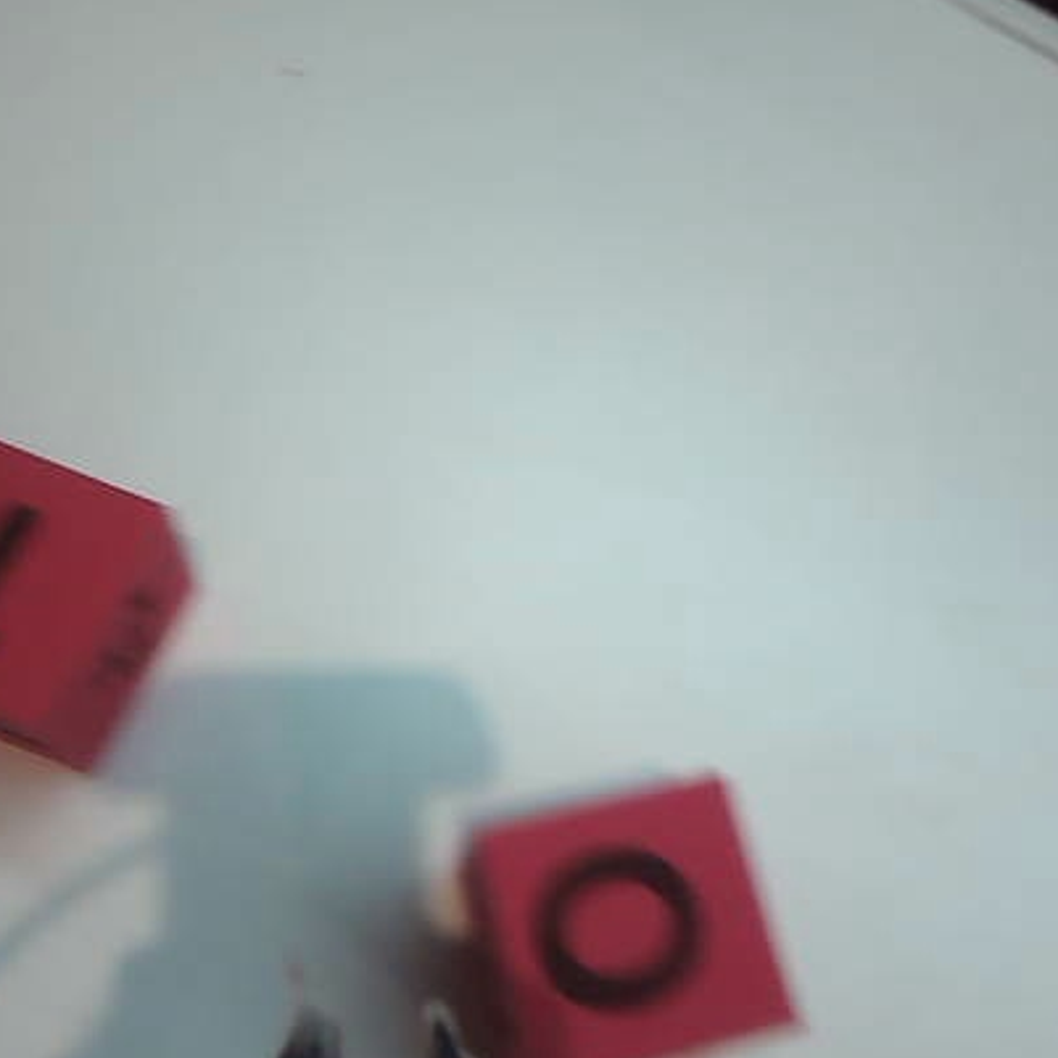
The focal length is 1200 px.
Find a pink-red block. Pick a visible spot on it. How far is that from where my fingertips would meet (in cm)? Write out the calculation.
Where the fingertips would meet: at (375, 1046), depth ~ 9.6 cm
Pink-red block: at (626, 953), depth ~ 21.7 cm
Forward = object depth - fingertip depth = 21.7 - 9.6 = 12.1 cm
Right of the fingertips ~ 3.4 cm
Down from the fingertips ~ 3.0 cm
Straight-line distance = sqrt(forward**2 + right**2 + down**2) = sqrt(12.1**2 + 3.4**2 + 3.0**2) = 12.9 cm
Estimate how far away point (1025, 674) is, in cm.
30.0
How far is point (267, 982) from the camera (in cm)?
25.8
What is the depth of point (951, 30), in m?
0.373
